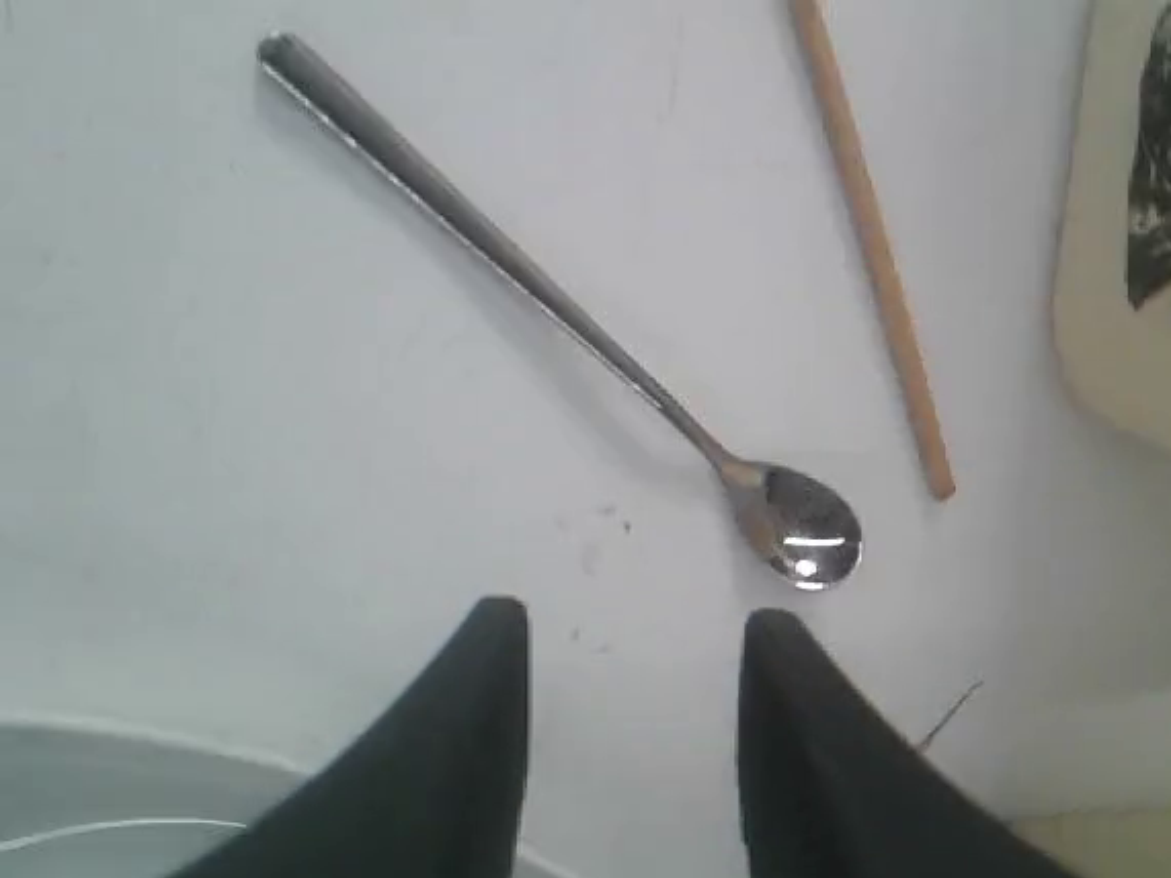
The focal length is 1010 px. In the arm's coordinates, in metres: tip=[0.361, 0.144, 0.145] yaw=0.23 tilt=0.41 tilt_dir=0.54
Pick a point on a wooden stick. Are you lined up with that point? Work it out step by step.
Wooden stick: at (845, 142)
Going straight down, the gripper lands at: (424, 457)
Offset right in the picture ≈ 0.115 m
Offset up in the picture ≈ 0.077 m
Picture right, in the arm's axes = (cos(yaw), sin(yaw)) = (cos(0.23), sin(0.23)) = (0.974, 0.228)
Picture up, in the arm's axes = (-sin(yaw), cos(yaw)) = (-0.228, 0.974)
Move = offset right · picture right + offset up · picture up = 0.115 · (0.974, 0.228) + 0.077 · (-0.228, 0.974) = (0.094, 0.101) m
New position = tip + move = (0.361, 0.144) + (0.094, 0.101) = (0.455, 0.245) m
Distance to move = √(0.094² + 0.101²) = 0.138 m
Lined up (within 0.02 m)? 0.138 ≥ 0.02, so no
